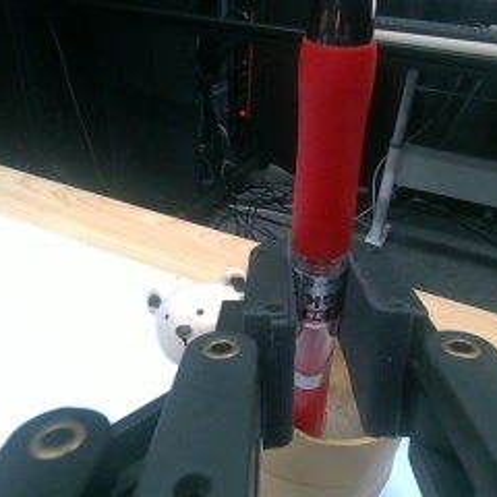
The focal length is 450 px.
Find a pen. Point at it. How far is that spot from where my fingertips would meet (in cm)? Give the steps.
Where the fingertips would meet: pixel (304, 274), depth ≈ 11.2 cm
Pen: pixel (338, 46), depth ≈ 7.2 cm
Ahead = object depth - fingertip depth = 7.2 - 11.2 = -4.0 cm
Right of the fingertips ≈ 0.2 cm
Down from the fingertips ≈ -3.9 cm
Straight-line distance = √(ahead² + right² + down²) = √((-4.0)² + 0.2² + (-3.9)²) = 5.6 cm
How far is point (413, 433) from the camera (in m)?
0.077
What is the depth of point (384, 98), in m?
1.532
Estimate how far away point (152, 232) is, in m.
0.374
